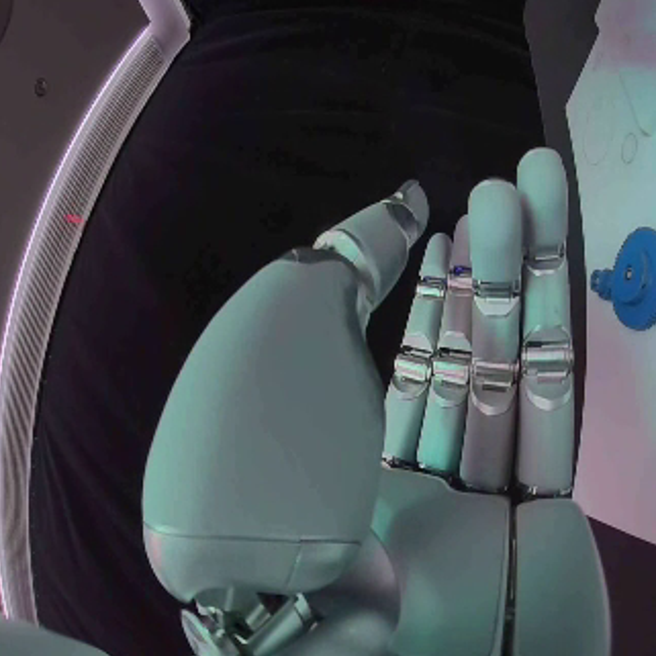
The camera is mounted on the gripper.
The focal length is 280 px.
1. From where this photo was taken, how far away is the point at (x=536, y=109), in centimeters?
75.4 cm
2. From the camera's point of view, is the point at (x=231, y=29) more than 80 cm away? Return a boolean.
true
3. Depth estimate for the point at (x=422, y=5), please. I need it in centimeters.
96.1 cm
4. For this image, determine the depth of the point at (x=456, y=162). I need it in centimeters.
76.5 cm
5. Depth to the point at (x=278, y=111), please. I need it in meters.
0.914 m
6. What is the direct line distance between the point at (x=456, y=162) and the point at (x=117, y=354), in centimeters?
125.9 cm
